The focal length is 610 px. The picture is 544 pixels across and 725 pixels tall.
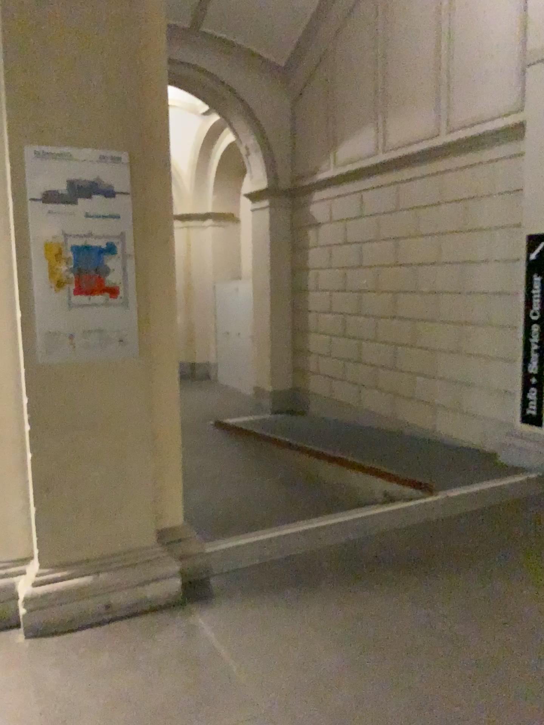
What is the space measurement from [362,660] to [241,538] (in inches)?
43.5

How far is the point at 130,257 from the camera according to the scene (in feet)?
9.09

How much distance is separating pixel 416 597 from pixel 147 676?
1289 mm

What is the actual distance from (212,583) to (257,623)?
0.41m

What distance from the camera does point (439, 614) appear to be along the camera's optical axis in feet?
9.03

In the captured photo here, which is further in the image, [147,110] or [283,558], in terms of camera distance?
[283,558]

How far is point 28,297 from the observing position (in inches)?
101

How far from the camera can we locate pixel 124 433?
284cm

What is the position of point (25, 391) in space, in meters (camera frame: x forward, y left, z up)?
(2.59, 1.05, -0.13)

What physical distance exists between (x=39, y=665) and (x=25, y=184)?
1944 mm

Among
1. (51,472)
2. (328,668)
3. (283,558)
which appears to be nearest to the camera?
(328,668)

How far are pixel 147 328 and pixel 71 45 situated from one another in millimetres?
1242

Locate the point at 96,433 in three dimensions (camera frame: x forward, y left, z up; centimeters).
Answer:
(277, 80, -33)

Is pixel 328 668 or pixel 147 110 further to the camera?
pixel 147 110

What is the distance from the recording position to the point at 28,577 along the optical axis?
2.68 m

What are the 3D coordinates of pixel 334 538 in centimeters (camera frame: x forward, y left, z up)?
(354, -36, -103)

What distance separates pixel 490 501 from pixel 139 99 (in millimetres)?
3188

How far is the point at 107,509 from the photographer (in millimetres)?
2838

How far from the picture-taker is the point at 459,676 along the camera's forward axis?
2.33 m

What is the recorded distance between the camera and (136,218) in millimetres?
2830

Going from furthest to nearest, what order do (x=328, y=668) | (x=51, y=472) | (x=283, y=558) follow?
1. (x=283, y=558)
2. (x=51, y=472)
3. (x=328, y=668)

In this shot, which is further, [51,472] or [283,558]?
[283,558]

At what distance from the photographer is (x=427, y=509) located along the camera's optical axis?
3902mm
